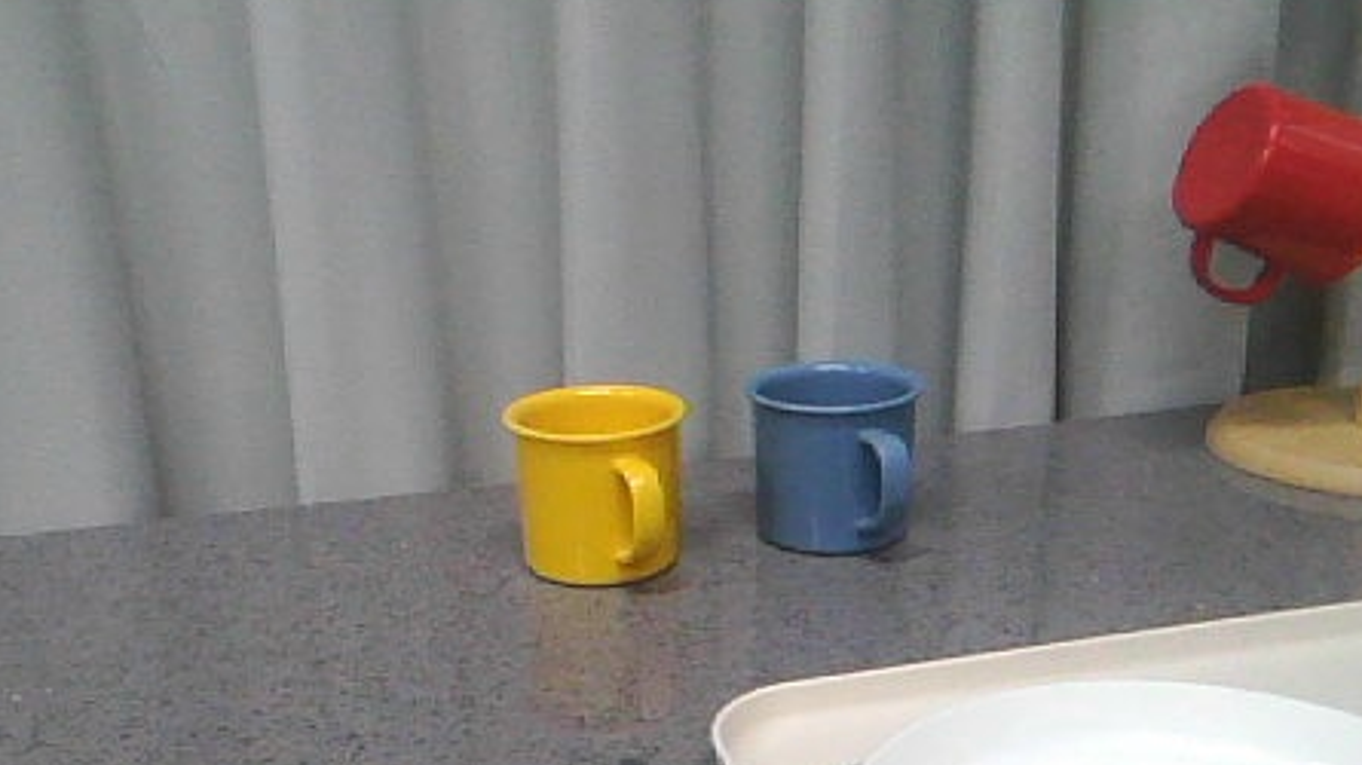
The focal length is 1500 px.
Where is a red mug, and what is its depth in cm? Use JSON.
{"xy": [1287, 179], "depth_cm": 65.9}
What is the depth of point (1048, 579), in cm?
61.9
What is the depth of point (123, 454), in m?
0.723
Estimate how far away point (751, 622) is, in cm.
59.4
